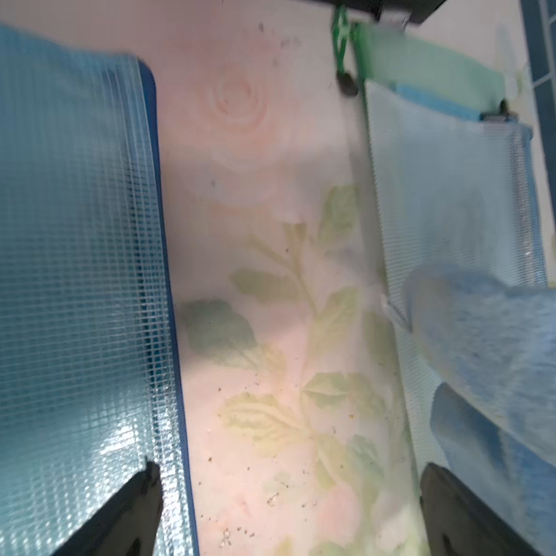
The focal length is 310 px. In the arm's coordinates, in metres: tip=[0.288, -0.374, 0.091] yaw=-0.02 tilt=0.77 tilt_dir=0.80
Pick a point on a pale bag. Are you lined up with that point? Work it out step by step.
Pale bag: pixel (444, 189)
Spot straight below the gripper: (204, 409)
Offset right in the picture ≈ 0.203 m
Offset up in the picture ≈ 0.148 m
Picture right, in the arm's axes = (cos(yaw), sin(yaw)) = (cos(-0.02), sin(-0.02)) = (1.000, -0.020)
Picture up, in the arm's axes = (-sin(yaw), cos(yaw)) = (0.020, 1.000)
Move = offset right × picture right + offset up × picture up = 0.203 × (1.000, -0.020) + 0.148 × (0.020, 1.000) = (0.206, 0.144) m
Goal = tip + move = (0.288, -0.374) + (0.206, 0.144) = (0.494, -0.230) m
Length of the move = √(0.206² + 0.144²) = 0.251 m
Lined up (within 0.02 m)? 0.251 ≥ 0.02, so no
